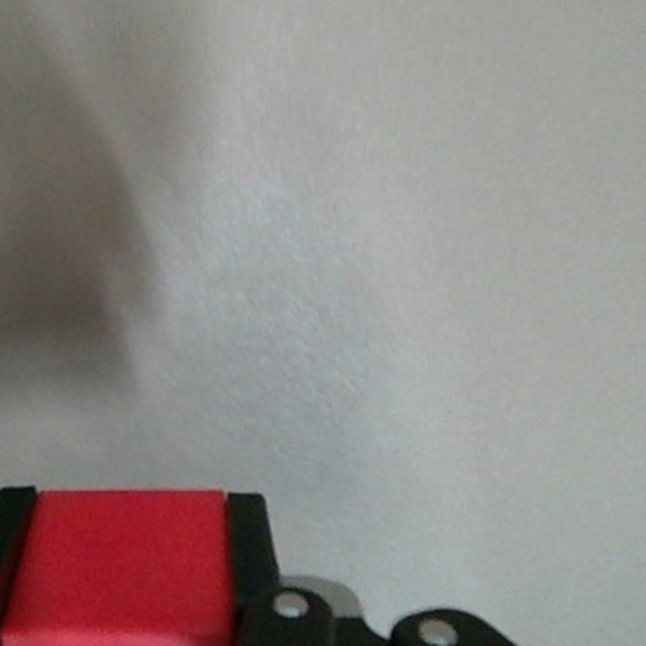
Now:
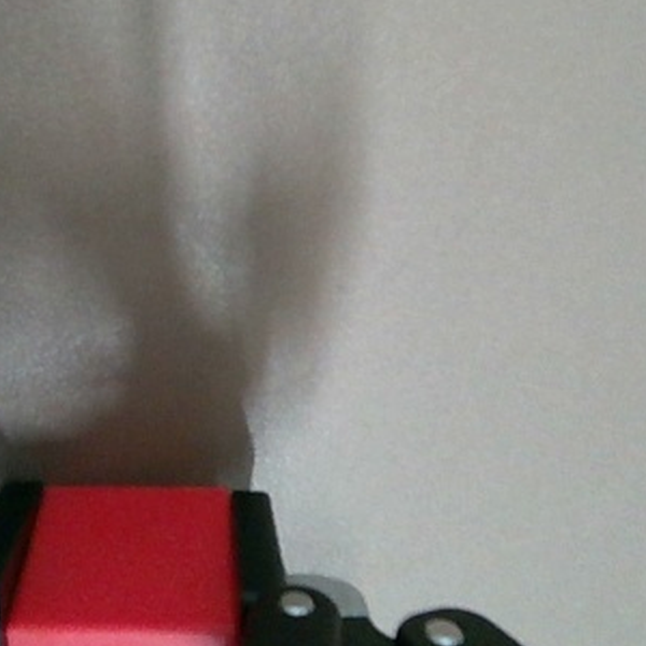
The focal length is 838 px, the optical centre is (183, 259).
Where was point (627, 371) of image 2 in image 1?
[460, 562]
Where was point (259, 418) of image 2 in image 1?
hidden
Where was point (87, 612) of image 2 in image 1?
moved
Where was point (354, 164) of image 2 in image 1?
hidden
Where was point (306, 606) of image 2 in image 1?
on the gripper
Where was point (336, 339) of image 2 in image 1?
hidden
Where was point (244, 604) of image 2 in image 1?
on the gripper
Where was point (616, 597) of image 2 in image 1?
out of view
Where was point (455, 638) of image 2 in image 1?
on the gripper
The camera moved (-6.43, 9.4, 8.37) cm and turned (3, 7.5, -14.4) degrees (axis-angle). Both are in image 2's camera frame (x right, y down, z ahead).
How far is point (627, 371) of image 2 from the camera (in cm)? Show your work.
Same point in image 1: (460, 562)
Lens distortion: small
With the camera's turn undone = (460, 562) rotated by (-3, -7.5, 14.4) degrees = (261, 649)
Parallax in x = 261 − 627 = -366 px
Pixels from centre = 261 − 183 = 78 px
Depth = (focal length × move right − pixels from centre × move ahead) ÷ parallax = (838 × (-6.43) − 78 × 8.37) ÷ (-366) = (-5388.34 − 652.86) ÷ (-366) = -6041.2 ÷ (-366) = 16.5 cm
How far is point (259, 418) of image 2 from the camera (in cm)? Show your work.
Same point in image 1: hidden, so can't triangulate
Depth by eye ≈ 15.8 cm
